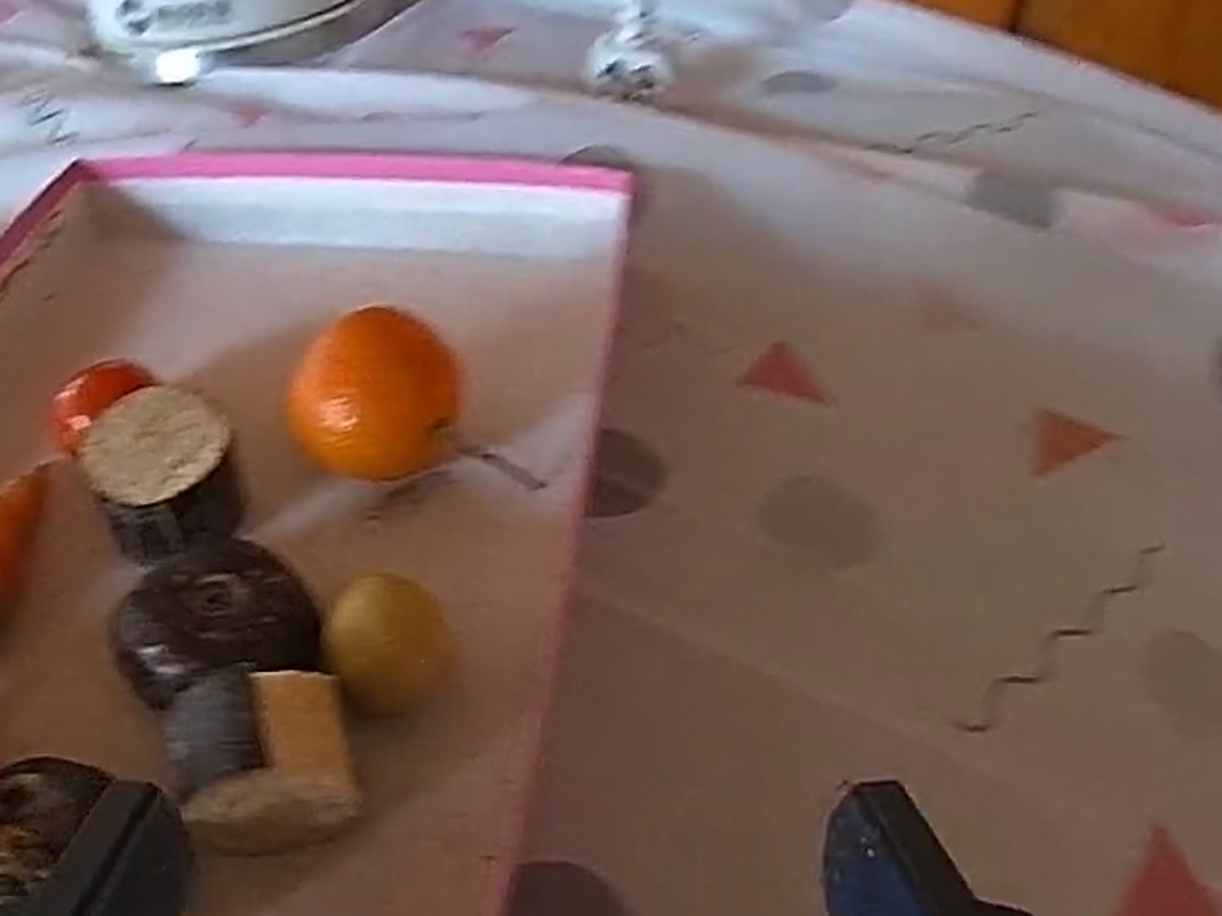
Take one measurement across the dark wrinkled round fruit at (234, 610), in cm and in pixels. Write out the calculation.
Actual size ≈ 4.0 cm
Edge pixels: (111, 643), (308, 591)
Apparent size = √((308 - 111)² + (643 - 591)²) = 204 px
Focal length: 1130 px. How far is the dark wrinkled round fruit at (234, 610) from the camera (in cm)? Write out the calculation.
Depth = focal length · actual size / apparent size = 1130 · 4.0 / 204 = 22.2 cm
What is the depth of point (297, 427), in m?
0.255
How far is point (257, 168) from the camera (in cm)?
33.7
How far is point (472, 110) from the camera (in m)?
0.359
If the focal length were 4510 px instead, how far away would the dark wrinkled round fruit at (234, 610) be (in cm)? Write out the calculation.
Depth = focal length · actual size / apparent size = 4510 · 4.0 / 204 = 88.4 cm
